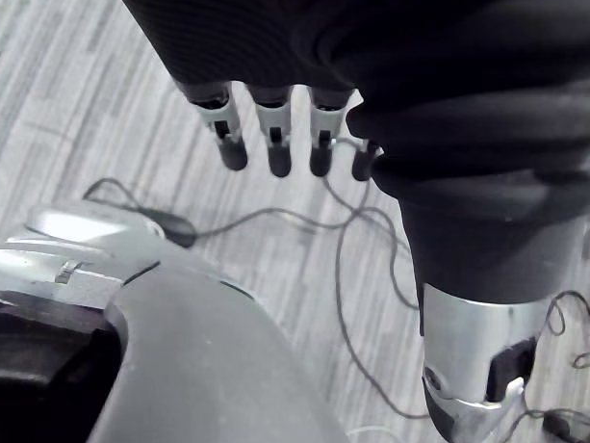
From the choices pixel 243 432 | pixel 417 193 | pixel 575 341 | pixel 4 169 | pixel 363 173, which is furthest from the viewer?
pixel 575 341

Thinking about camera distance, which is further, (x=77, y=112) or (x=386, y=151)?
(x=77, y=112)

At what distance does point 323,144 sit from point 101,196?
1.818 feet

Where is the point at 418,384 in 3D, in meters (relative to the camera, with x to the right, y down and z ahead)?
(0.340, 0.450, 0.778)

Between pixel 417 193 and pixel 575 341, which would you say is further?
pixel 575 341

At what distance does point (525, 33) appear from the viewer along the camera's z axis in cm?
3.8

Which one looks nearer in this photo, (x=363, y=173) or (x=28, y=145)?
(x=363, y=173)

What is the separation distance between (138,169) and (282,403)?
22.95 inches

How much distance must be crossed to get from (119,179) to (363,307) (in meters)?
0.62

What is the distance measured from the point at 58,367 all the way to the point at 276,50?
0.16 meters

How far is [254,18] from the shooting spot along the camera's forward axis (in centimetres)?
7.3

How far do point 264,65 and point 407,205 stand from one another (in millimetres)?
65

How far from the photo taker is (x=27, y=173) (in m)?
0.54

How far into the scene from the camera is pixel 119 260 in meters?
0.22

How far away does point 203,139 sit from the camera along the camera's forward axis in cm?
63.0

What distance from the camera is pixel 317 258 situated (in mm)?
700

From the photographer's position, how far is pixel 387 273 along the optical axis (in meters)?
0.76

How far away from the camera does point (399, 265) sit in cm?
77.1

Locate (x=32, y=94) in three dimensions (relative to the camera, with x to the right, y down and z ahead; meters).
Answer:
(-0.473, -0.228, 0.546)

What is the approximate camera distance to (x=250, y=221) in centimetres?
65.5

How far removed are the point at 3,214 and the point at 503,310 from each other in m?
0.72

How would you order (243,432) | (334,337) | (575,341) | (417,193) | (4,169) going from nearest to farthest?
(417,193) → (243,432) → (4,169) → (334,337) → (575,341)

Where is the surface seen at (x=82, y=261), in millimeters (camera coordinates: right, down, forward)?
(-144, 27, 204)
